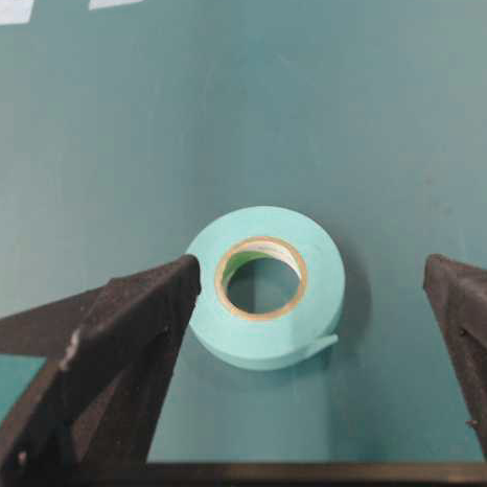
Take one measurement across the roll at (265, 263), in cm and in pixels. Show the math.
Actual size ≈ 5.4 cm
Edge pixels: (264, 207), (269, 368)
Apparent size = √((269 - 264)² + (368 - 207)²) = 161 px
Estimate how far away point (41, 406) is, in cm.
8.1
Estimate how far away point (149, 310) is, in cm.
12.1
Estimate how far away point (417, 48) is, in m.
0.273
